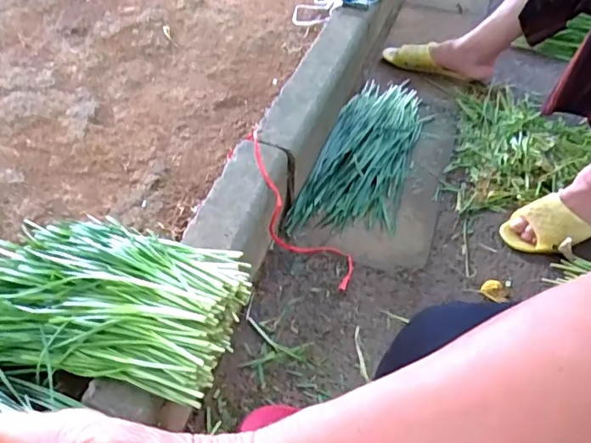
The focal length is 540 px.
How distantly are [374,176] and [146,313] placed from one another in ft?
1.946

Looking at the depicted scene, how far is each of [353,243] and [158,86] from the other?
20.15 inches

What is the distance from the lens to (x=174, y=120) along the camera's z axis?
3.334 feet

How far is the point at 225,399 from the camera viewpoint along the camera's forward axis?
753mm

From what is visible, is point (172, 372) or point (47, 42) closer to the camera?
point (172, 372)

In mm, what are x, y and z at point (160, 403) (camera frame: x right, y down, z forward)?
(-157, 211, 623)

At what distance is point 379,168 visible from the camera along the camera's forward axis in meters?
1.068

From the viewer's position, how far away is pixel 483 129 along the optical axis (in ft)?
3.704

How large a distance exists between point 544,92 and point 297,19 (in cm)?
59.6

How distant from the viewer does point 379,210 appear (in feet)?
3.283

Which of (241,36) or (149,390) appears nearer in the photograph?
(149,390)

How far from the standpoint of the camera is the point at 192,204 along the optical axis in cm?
85.4

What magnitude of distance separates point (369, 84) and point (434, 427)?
1.141m

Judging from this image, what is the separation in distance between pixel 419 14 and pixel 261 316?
964mm

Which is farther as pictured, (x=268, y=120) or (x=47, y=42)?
(x=47, y=42)

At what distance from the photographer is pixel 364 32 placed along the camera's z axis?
1229 millimetres

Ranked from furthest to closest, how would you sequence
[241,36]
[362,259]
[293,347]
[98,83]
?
1. [241,36]
2. [98,83]
3. [362,259]
4. [293,347]

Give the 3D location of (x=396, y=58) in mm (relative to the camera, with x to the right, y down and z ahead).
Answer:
(243, -392, 1285)

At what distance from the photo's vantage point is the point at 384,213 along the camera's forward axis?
0.998 meters

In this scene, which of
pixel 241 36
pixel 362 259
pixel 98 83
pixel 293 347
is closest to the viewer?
pixel 293 347

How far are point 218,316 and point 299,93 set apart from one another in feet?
1.751

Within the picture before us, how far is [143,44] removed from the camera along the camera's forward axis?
1.153 m

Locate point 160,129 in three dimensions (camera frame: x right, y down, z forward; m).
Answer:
(-0.252, -0.171, 0.997)
